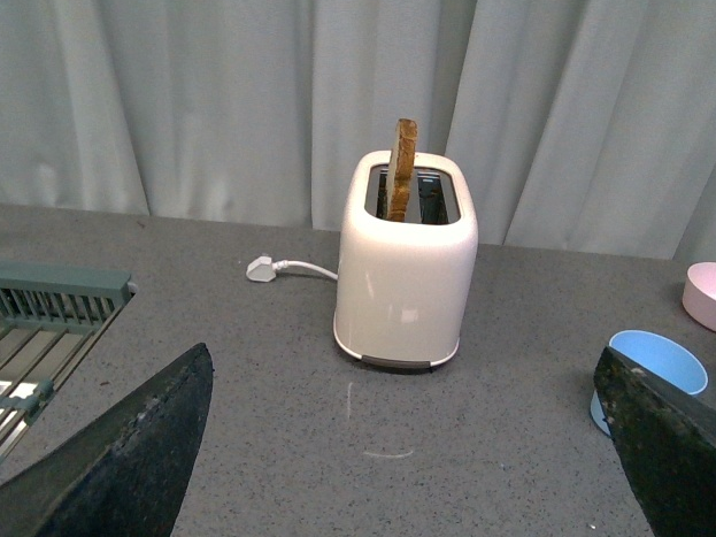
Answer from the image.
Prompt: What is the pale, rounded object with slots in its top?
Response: It is a toaster with a slice of bread sticking out of it.

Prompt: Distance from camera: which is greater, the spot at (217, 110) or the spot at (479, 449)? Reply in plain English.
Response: Farther: the spot at (217, 110)

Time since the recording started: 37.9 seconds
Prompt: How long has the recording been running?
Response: 37.9 seconds

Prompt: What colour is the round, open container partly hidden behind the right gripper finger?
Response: It is light blue.

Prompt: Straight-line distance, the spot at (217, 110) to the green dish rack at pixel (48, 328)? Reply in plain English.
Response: They're about 0.373 meters apart.

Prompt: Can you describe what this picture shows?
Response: A cream toaster holding a slice of bread stands on a dark grey surface in front of grey curtains, with a green rack on the left, blue and pink round containers on the right, and two dark gripper fingers in the foreground.

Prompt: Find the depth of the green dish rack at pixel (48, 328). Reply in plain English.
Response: Close to 0.595 meters.

